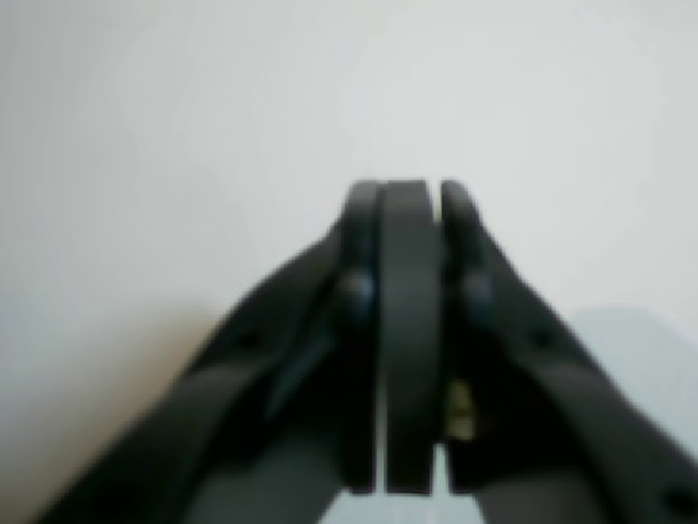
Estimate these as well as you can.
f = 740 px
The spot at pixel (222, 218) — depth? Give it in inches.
Its depth is about 9 inches.
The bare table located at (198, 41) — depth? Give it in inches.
Its depth is about 9 inches.
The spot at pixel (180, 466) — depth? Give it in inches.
Its depth is about 3 inches.
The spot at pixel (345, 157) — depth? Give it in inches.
Its depth is about 8 inches.
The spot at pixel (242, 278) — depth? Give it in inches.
Its depth is about 8 inches.
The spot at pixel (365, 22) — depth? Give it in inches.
Its depth is about 8 inches.
